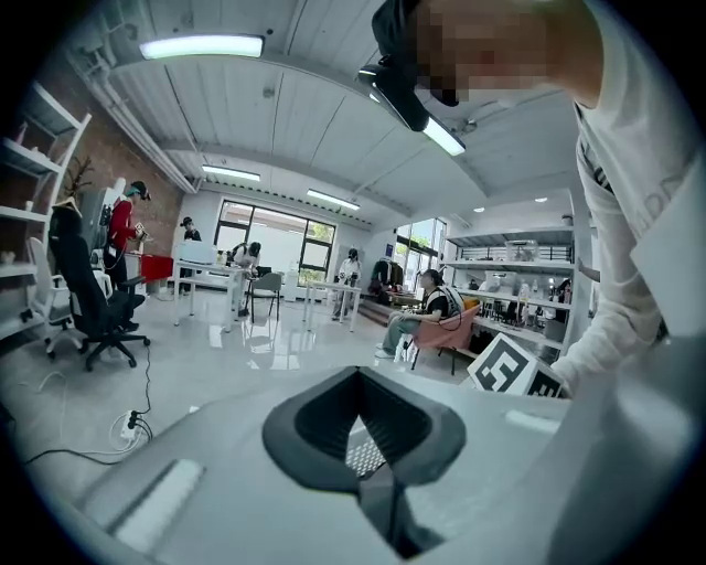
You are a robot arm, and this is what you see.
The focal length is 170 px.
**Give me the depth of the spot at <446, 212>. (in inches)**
About 124.5in from the camera.

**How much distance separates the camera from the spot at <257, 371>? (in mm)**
1225mm or so.

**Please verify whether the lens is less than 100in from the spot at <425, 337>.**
yep

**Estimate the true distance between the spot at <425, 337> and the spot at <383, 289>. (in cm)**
It comes to 378.6cm.

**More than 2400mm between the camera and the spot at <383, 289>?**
yep

